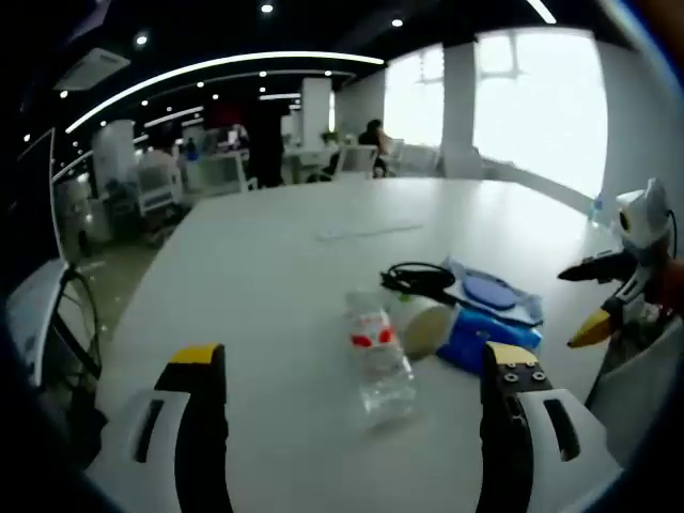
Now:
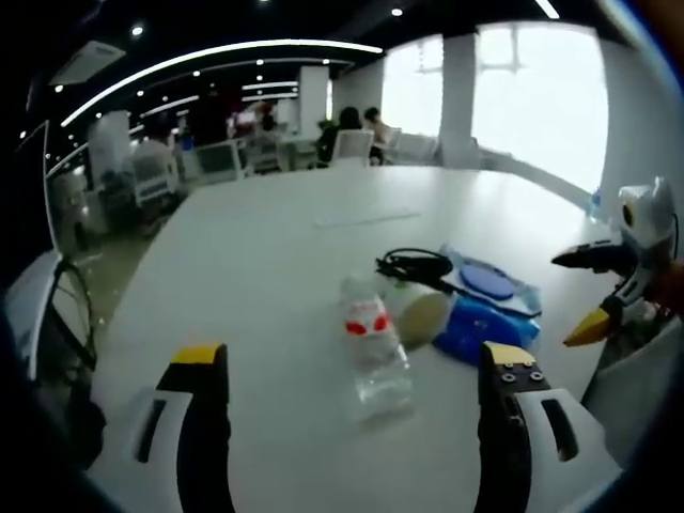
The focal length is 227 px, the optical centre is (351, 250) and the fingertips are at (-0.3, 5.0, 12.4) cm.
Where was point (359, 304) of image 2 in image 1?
[364, 317]
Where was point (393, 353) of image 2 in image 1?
[398, 364]
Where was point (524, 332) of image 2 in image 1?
[526, 341]
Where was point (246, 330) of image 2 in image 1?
[249, 339]
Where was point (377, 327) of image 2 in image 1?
[382, 340]
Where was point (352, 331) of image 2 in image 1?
[357, 344]
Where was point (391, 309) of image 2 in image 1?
[396, 322]
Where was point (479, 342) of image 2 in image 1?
[481, 346]
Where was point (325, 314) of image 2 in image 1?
[329, 326]
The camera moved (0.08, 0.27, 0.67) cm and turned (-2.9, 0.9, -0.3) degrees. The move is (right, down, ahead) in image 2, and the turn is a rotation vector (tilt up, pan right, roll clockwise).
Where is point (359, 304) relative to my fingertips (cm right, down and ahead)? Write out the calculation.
In image 1: (364, 317)
Lens distortion: small
Without the rotation = (364, 317) rotated by (2.9, -0.9, 0.3) degrees = (360, 305)
Parallax in x = 360 - 359 = 1 px, too small to triangulate
Estimated depth: about 23.7 cm
Right of the camera = (x - centre x) * depth / focal length = (359 - 351) * 23.7 / 227 = 0.8 cm
Down from the camera = (y - centre y) * depth / focal length = (304 - 250) * 23.7 / 227 = 5.6 cm
Offset = (right, down, depth) - fingertips = (0.8, 5.6, 23.7) - (-0.3, 5.0, 12.4) = (1.1, 0.6, 11.3) cm
If I closed now, would that point be between the fingertips? no
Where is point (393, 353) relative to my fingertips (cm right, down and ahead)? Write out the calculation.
In image 1: (398, 364)
Lens distortion: too large to triangulate
Estimated depth: about 19.8 cm
Right of the camera: about 4.0 cm
Down from the camera: about 9.8 cm
Offset = (right, down, depth) - fingertips = (4.0, 9.8, 19.8) - (-0.3, 5.0, 12.4) = (4.3, 4.8, 7.4) cm
If I closed now, would that point be between the fingertips? no
